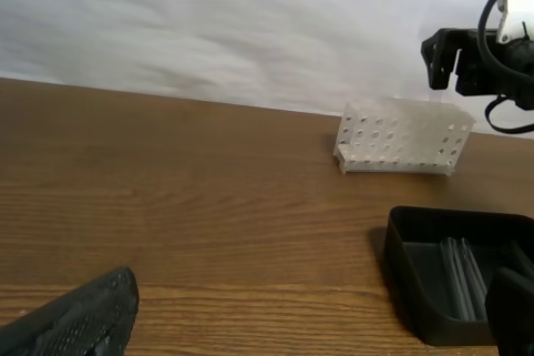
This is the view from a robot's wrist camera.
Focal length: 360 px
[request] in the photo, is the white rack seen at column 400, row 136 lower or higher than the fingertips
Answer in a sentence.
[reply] The white rack seen at column 400, row 136 is higher in the photo.
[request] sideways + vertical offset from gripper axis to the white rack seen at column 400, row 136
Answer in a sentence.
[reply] Shift 0.100 meters right and 0.122 meters down.
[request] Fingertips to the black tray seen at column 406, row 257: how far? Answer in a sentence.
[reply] Distance is 0.248 meters.
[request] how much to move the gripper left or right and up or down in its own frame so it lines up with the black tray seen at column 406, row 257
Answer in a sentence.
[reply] You'd move 0.075 meters right and 0.150 meters down.
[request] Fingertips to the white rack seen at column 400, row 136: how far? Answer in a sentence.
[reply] Distance is 0.422 meters.
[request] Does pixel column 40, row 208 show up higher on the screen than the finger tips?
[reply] Yes.
